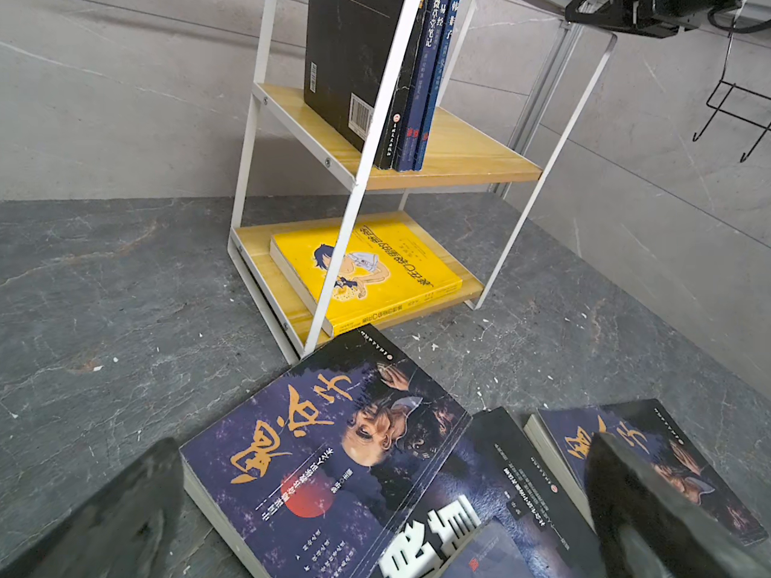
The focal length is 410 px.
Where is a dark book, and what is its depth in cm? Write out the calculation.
Location: (315, 466)
Edges: (234, 552), (442, 389)
Apparent size = √((442 − 234)² + (552 − 389)²) = 264 px
True size ≈ 21.0 cm
Depth = focal length × true size ÷ apparent size = 410 × 21.0 ÷ 264 = 32.6 cm
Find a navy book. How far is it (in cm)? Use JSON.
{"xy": [407, 139], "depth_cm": 32.7}
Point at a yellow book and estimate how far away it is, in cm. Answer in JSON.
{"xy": [392, 274], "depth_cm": 50.2}
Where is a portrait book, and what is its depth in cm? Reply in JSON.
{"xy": [561, 430], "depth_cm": 42.4}
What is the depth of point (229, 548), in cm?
27.8
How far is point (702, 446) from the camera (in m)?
0.50
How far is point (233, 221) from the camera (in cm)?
49.8
